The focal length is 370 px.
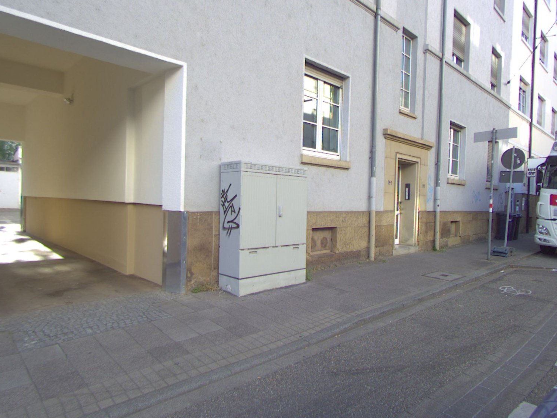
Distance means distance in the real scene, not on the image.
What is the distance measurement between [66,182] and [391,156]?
7857mm

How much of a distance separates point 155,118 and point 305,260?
3.54 metres

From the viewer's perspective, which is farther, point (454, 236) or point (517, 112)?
point (517, 112)

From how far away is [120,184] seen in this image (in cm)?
631

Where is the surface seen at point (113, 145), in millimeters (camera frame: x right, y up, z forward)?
(-2974, 1106, 6546)

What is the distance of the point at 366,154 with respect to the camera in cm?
823

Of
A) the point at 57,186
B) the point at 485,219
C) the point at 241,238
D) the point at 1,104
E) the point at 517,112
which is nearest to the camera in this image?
the point at 241,238

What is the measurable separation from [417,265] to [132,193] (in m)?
5.81

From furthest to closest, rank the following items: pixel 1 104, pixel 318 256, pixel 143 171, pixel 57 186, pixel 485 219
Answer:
1. pixel 485 219
2. pixel 1 104
3. pixel 57 186
4. pixel 318 256
5. pixel 143 171

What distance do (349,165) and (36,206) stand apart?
32.1ft

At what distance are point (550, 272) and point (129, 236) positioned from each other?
8.75 metres

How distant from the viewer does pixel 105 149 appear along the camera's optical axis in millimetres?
6815

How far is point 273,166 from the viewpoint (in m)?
5.54

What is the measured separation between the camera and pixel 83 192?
25.5 ft

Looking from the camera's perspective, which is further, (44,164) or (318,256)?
(44,164)

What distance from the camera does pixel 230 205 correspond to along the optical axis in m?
5.43

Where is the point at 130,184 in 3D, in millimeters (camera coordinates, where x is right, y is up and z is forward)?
(-2509, 393, 6169)

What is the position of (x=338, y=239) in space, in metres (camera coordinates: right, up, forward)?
(1.22, -0.60, 7.59)

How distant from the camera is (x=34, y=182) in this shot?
11232mm

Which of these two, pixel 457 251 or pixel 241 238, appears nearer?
pixel 241 238

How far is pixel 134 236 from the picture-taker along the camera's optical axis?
632cm

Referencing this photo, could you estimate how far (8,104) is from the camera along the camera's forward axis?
11.9 meters

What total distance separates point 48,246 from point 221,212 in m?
5.98
